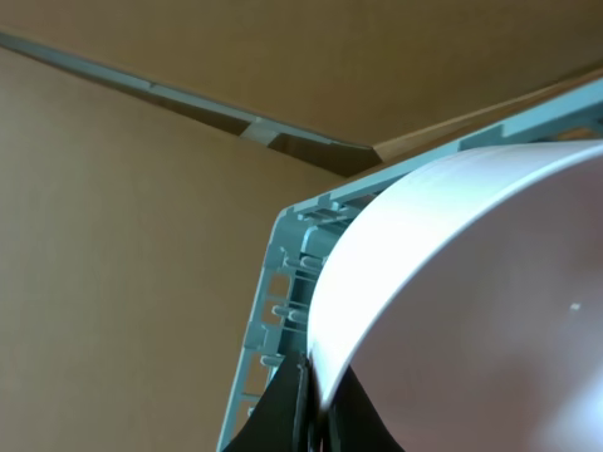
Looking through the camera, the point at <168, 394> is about 58.1 centimetres away.
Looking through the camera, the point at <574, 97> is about 15.3 centimetres away.
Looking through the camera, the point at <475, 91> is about 35.9 centimetres away.
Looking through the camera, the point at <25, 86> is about 56.8 centimetres away.
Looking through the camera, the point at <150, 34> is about 42.9 centimetres away.
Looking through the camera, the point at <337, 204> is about 37.1 centimetres away.
